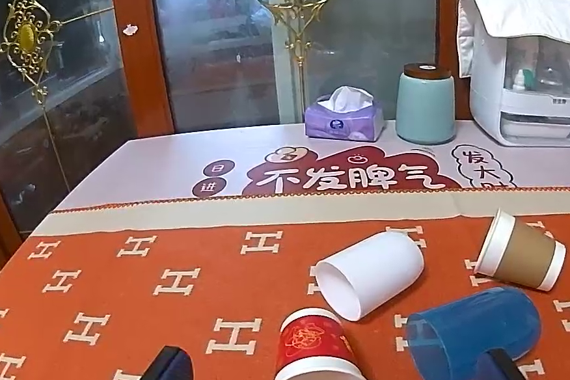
**Question:** Out of the teal canister and the white cup at (358, 278), which is the smaller object in actual size?
**Answer:** white cup

**Question:** Right or left? Which way must the teal canister be moved for it to appear horizontally centred in the photo?
**Answer:** left

**Question:** Assuming the teal canister stays put, should the blue plastic cup at (452, 334) be carried down or up in the picture to reach it?
**Answer:** up

**Question:** Consider the blue plastic cup at (452, 334). Is the white cup at (358, 278) to its right or its left in the image?
**Answer:** left

**Question:** Assuming the white cup at (358, 278) stays put, should the teal canister be carried down or up in the picture to reach it?
**Answer:** down

**Question:** Does sliding the teal canister across to the white cup at (358, 278) bring it closer to the camera or take it farther from the camera?
**Answer:** closer

**Question:** If the robot picked up the blue plastic cup at (452, 334) and set it down at the teal canister, would the object move farther from the camera or closer to the camera?
**Answer:** farther

